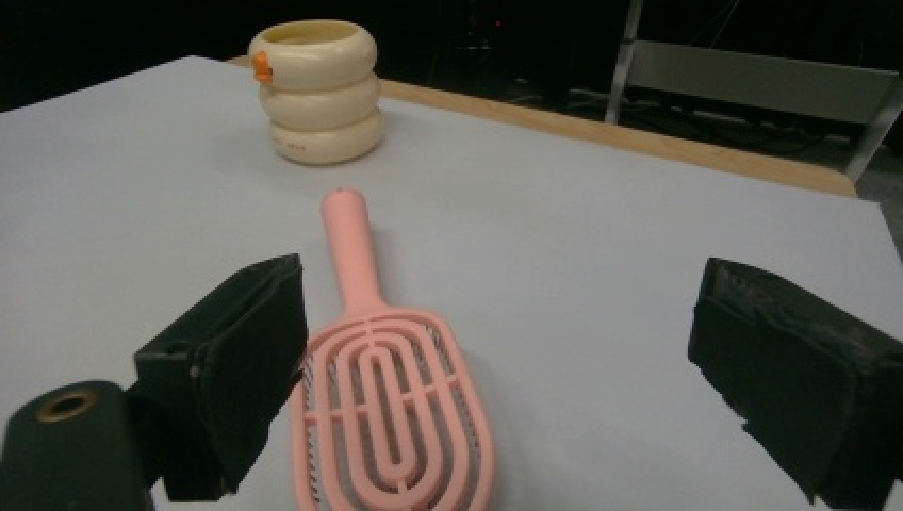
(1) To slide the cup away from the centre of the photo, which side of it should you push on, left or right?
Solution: Right.
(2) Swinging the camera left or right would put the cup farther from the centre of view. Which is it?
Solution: Right.
